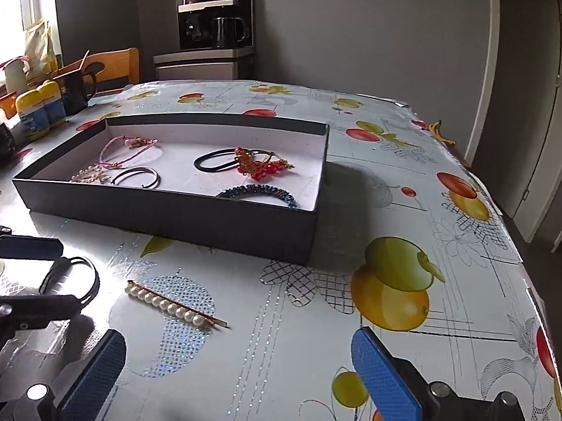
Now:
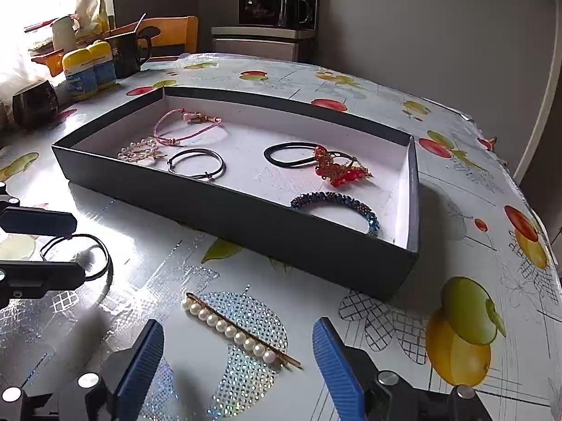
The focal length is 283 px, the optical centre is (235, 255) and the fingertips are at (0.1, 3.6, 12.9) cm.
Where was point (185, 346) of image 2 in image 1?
[129, 322]
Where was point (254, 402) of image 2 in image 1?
[189, 359]
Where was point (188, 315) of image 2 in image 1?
[129, 297]
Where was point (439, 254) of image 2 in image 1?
[362, 220]
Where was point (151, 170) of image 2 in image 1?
[98, 186]
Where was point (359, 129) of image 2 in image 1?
[279, 128]
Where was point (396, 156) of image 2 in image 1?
[317, 146]
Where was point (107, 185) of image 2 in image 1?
[62, 207]
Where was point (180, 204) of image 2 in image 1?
[122, 213]
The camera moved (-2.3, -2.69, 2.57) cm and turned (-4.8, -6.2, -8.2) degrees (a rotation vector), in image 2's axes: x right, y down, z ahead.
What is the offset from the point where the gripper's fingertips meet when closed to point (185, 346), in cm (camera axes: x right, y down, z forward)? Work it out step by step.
Same point in image 1: (129, 322)
Lens distortion: small
Without the rotation = (129, 322) rotated by (4.8, 6.2, 8.2) degrees = (157, 283)
Parallax in y = 283 - 346 = -63 px
Pixels from centre = 283 - 255 = 28 px
Depth = (focal length × move down - pixels from centre × move ahead) / parallax = (283 × (-2.69) - 28 × 2.57) / (-63) = (-761.27 - 71.96) / (-63) = -833.23 / (-63) = 13.2 cm
Right of the camera ≈ -2.4 cm
Down from the camera ≈ 4.5 cm
Offset = (right, down, depth) - fingertips = (-2.4, 4.5, 13.2) - (0.1, 3.6, 12.9) = (-2.5, 0.9, 0.3) cm
Would closing now pinch that exact spot? maybe
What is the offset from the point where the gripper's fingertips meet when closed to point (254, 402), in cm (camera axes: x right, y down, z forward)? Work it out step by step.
Same point in image 1: (189, 359)
Lens distortion: too large to triangulate
Depth by eye ≈ 11.3 cm
Right of the camera ≈ 0.9 cm
Down from the camera ≈ 6.5 cm
Offset = (right, down, depth) - fingertips = (0.9, 6.5, 11.3) - (0.1, 3.6, 12.9) = (0.8, 2.9, -1.6) cm
Would closing now pinch that exact spot? no
